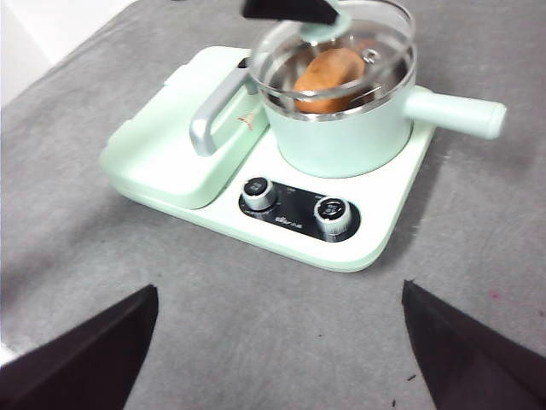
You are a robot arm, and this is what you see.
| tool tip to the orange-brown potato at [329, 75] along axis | 29 centimetres. |
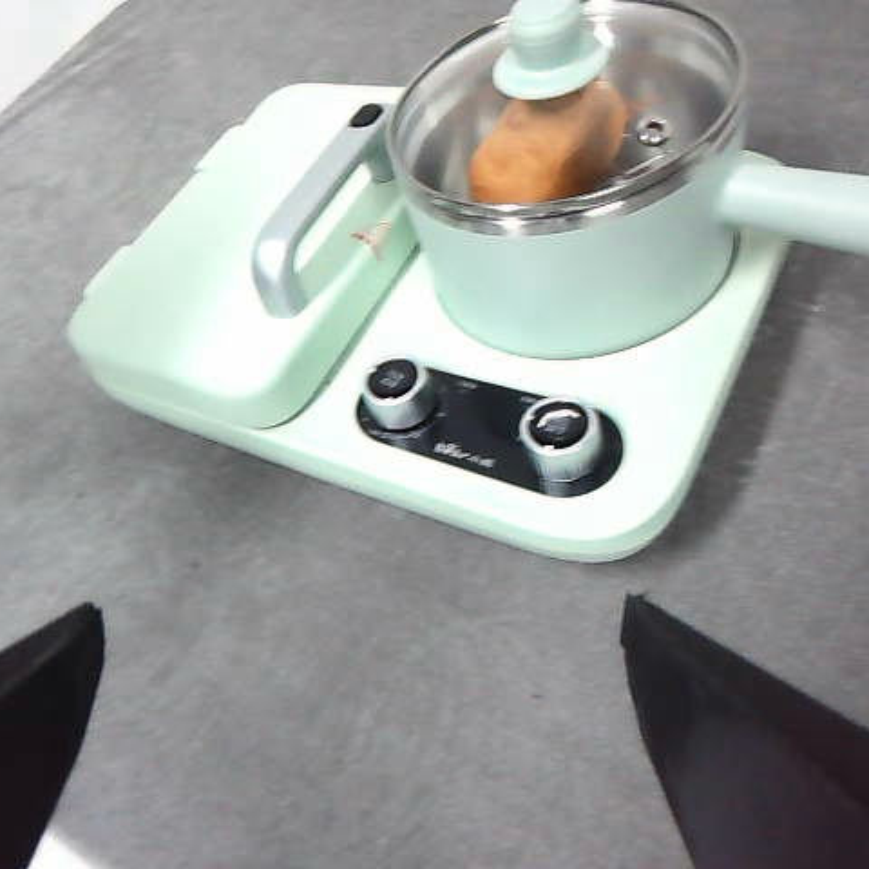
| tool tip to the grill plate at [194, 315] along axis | 34 centimetres. |
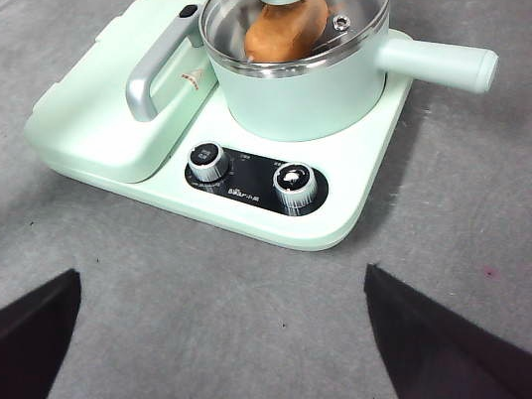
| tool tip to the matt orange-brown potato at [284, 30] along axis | 29 centimetres. |
